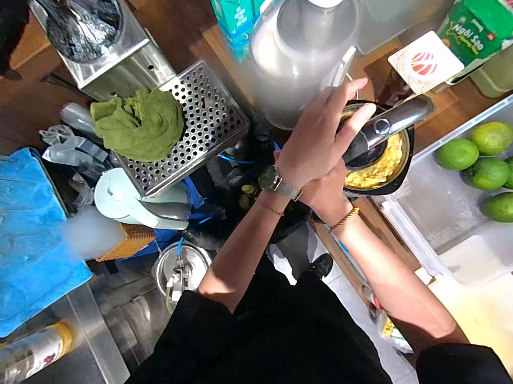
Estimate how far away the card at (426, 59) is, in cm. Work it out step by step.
Edges: (402, 79), (448, 48)
Real size ≈ 11.0 cm
Size in the image = √((448 - 402)² + (79 - 48)²) = 55 px
Focal length ≈ 220 px
Depth = focal length × real size / size in the image = 220 × 11.0 / 55 = 44.0 cm
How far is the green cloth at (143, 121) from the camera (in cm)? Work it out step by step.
Edges: (94, 125), (184, 125)
Real size ≈ 15.5 cm
Size in the image = 184 - 94 = 90 px
Depth = focal length × real size / size in the image = 220 × 15.5 / 90 = 37.9 cm
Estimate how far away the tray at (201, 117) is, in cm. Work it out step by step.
Edges: (121, 166), (229, 93)
Real size ≈ 24.2 cm
Size in the image = √((229 - 121)² + (166 - 93)²) = 130 px
Depth = focal length × real size / size in the image = 220 × 24.2 / 130 = 41.0 cm
